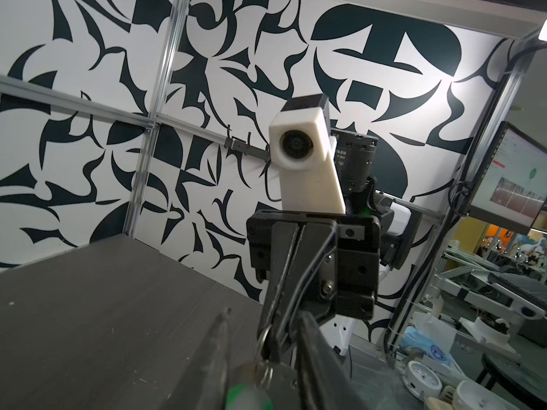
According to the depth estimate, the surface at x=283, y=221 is 0.172 m from the camera.
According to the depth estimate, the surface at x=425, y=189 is 0.709 m from the camera.
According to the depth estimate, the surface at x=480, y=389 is 0.614 m from the camera.
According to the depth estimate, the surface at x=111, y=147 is 0.727 m from the camera.
